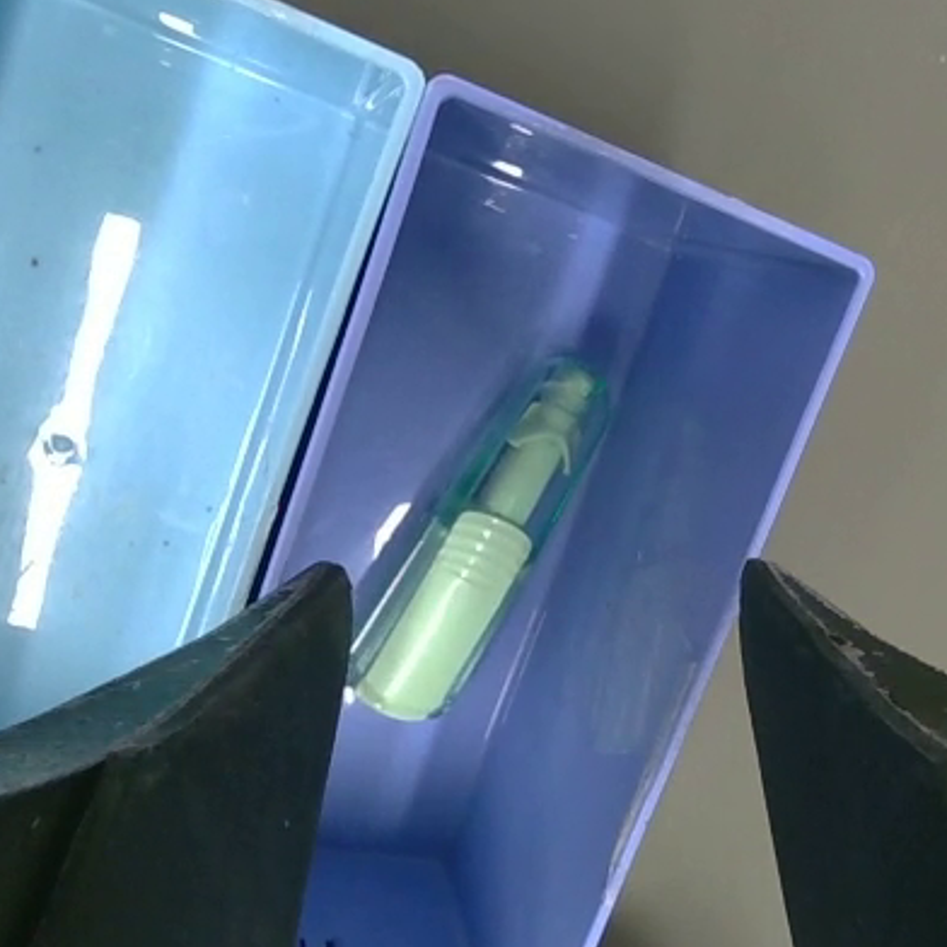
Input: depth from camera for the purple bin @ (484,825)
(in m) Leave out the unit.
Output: 0.216
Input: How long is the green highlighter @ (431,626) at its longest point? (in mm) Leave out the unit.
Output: 85
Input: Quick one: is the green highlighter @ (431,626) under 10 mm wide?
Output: no
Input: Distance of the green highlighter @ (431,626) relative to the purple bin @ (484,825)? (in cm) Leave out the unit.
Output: 5.2
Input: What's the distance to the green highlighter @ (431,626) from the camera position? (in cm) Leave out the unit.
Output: 19.9
